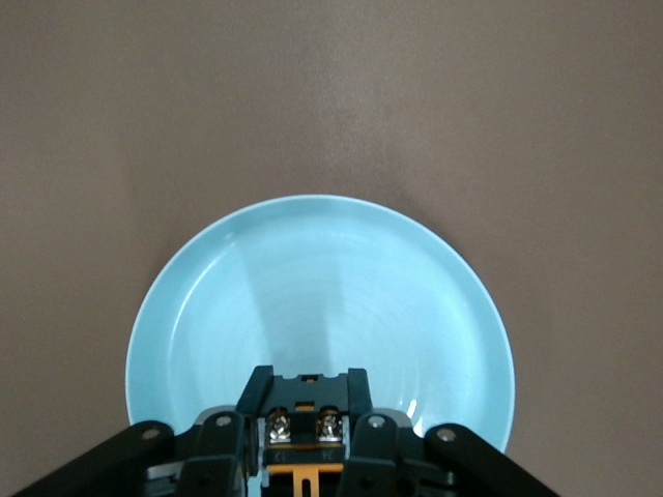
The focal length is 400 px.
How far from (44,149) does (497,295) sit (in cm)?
24.6

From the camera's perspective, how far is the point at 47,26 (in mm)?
203

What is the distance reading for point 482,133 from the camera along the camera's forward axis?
0.198 m

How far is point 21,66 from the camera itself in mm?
205

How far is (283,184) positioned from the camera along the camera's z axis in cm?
20.3

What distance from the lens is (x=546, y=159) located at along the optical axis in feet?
0.649

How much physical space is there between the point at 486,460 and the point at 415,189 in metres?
0.132

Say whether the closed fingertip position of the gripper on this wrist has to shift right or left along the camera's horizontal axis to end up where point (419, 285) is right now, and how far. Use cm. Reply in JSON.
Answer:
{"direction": "right", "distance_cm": 5.2}

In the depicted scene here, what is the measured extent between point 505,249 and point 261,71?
151 mm

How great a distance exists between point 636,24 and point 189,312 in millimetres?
260

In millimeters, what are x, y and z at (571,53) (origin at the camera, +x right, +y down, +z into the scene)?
(115, -97, 194)

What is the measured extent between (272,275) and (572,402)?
0.548 ft

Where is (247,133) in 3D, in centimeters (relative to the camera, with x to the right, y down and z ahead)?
(-4.4, -6.1, 20.3)

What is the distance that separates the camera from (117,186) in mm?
207

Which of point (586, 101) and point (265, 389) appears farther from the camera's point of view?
point (586, 101)

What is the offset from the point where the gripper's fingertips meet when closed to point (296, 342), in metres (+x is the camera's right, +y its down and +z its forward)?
(-0.009, -0.017, 0.040)

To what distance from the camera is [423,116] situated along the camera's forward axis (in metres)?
0.199

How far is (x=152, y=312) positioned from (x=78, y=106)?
114 millimetres

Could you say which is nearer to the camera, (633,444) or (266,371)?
(266,371)

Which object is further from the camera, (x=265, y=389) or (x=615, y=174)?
(x=615, y=174)

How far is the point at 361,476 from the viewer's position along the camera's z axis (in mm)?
87

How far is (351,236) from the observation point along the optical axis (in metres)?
0.198

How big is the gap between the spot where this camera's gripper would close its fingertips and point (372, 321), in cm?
5.5

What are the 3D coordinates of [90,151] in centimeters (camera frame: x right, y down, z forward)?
(-12.6, -5.2, 20.6)

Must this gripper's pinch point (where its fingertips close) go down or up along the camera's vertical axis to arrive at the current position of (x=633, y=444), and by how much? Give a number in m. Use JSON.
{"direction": "down", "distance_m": 0.037}
